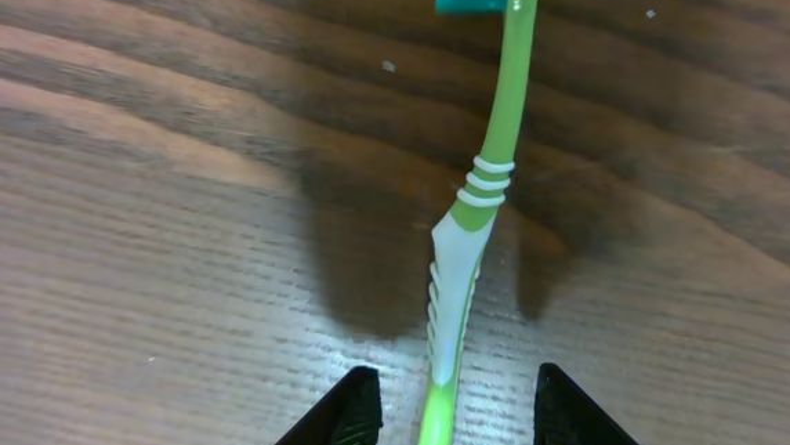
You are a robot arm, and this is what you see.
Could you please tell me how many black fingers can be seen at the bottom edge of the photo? There are two black fingers at the bottom edge.
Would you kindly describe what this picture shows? A long, thin green and white object that looks like a toothbrush is seen against a brown wood-grain surface, with the dark tips of a gripper at the bottom of the view.
Please estimate how far the green toothbrush at pixel (475, 216) lies ahead of the gripper tips along its pointing axis. A rough figure will do. Tell me briefly. About 12 mm.
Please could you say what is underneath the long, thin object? A brown wood-grain surface is underneath it.
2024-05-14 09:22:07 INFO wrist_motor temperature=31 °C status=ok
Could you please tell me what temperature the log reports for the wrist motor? The log reports a wrist motor temperature of 31 °C.
What would it take, sideways and vertically, for the arm to point at the green toothbrush at pixel (475, 216)? A rough figure will do. Tell me briefly. About 7 mm right and 34 mm up.
